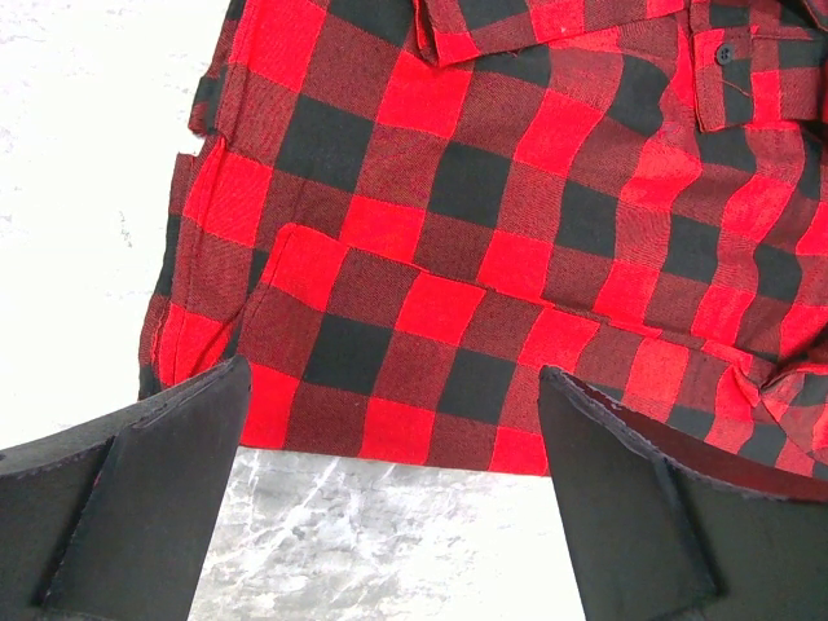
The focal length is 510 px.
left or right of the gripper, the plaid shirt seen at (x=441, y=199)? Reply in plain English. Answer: That's right.
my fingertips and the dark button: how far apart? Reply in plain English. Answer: That's about 31.7 cm.
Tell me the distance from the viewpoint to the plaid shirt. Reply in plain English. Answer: It's 26.7 cm away.
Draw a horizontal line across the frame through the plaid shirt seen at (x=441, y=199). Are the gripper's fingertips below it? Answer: Yes.
